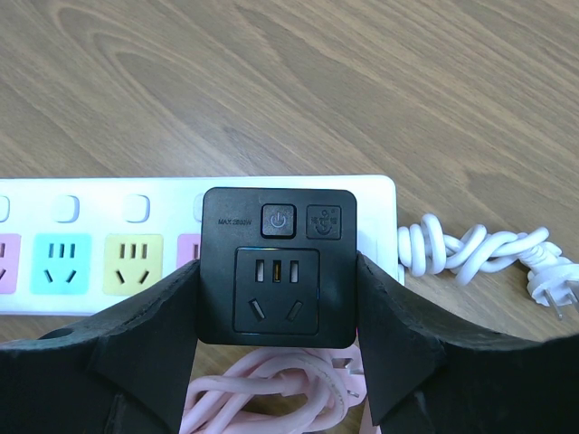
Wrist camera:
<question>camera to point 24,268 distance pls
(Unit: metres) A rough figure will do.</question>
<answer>Its depth is about 0.20 metres.</answer>
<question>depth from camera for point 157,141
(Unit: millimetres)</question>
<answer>Somewhere near 236 millimetres.</answer>
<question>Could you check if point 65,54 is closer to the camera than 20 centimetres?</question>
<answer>No.</answer>
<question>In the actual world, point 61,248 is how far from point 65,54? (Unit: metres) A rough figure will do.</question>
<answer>Straight line: 0.14 metres.</answer>
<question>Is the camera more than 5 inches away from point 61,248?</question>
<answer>Yes.</answer>
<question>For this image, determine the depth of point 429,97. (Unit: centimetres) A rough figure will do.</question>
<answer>23 centimetres or so.</answer>
